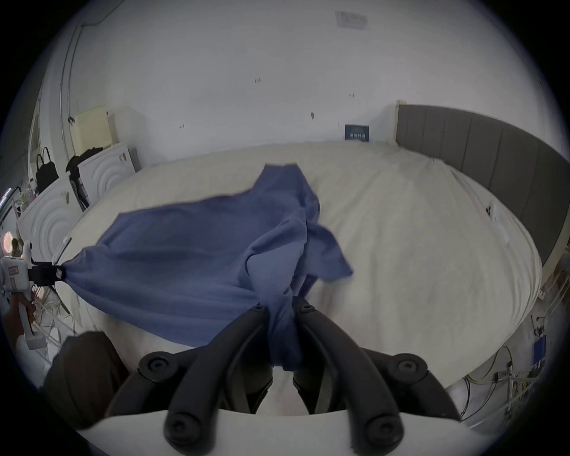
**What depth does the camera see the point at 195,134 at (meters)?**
1.04 m

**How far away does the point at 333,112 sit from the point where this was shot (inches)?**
36 in

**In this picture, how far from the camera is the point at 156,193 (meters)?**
0.49 m

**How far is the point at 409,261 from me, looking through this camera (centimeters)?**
19 cm

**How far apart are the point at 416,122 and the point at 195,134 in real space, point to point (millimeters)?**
1473 mm

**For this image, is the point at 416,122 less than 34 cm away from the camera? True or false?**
false

